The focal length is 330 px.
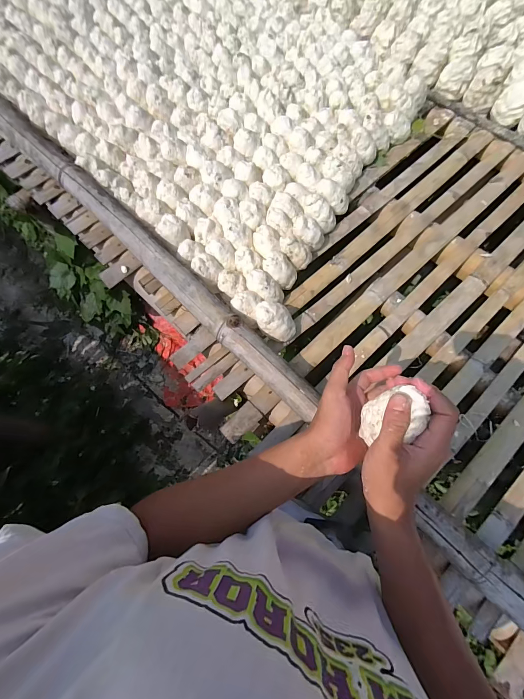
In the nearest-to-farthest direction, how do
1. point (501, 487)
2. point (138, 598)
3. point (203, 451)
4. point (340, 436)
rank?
point (138, 598) < point (340, 436) < point (501, 487) < point (203, 451)

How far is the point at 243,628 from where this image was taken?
18.5cm

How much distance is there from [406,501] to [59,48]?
1.382 meters

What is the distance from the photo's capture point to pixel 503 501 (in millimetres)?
577

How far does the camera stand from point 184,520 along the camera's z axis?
1.150 ft

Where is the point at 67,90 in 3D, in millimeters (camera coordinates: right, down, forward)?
(-523, -698, 883)

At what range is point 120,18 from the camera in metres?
0.979

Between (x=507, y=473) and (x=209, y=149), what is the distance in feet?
3.111

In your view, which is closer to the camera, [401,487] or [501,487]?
[401,487]

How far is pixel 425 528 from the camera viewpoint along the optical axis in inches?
19.27

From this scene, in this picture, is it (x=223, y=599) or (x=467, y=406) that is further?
(x=467, y=406)

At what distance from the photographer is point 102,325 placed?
1511 mm

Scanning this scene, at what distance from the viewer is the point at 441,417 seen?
12.51 inches

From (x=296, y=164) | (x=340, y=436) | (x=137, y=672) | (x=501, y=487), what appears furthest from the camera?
(x=296, y=164)

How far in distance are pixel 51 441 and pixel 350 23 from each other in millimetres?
1534

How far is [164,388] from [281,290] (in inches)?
36.53

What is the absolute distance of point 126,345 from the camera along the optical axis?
152.2 cm

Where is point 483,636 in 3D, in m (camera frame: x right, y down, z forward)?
(0.343, 0.445, 0.508)

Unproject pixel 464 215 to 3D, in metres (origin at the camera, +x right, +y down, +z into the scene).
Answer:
(0.506, -0.334, 0.821)

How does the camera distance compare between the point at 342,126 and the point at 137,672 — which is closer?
the point at 137,672

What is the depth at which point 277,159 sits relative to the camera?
81.4 cm

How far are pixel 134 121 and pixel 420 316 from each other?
85.1 cm

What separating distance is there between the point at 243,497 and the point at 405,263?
25.58 inches
